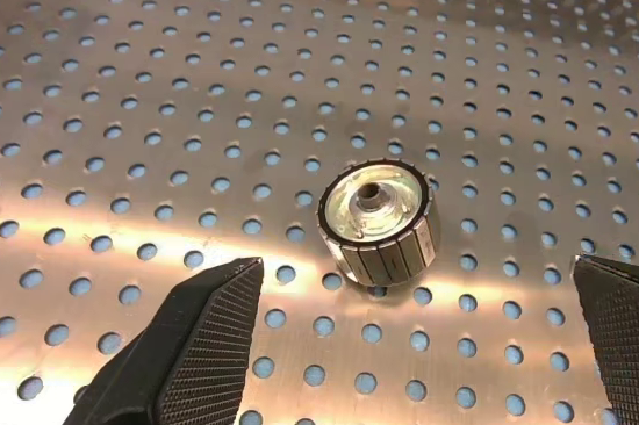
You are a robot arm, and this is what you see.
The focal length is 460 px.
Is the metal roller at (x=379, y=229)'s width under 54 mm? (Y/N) Y.
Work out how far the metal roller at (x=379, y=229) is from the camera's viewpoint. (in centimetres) 14.7 cm.
